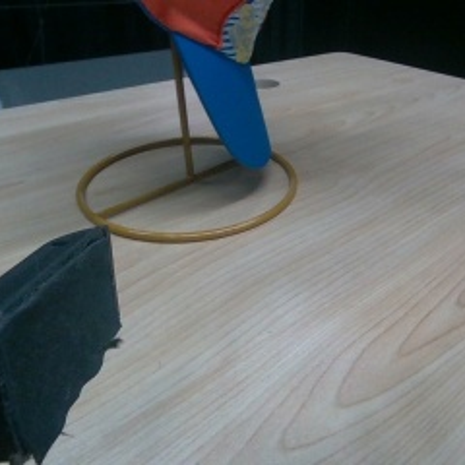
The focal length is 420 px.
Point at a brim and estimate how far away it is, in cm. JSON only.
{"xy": [221, 78], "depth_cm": 24.9}
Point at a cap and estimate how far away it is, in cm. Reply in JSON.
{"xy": [212, 26], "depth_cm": 23.6}
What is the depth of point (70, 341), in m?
0.075
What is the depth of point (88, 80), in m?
1.651
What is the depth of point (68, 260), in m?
0.077
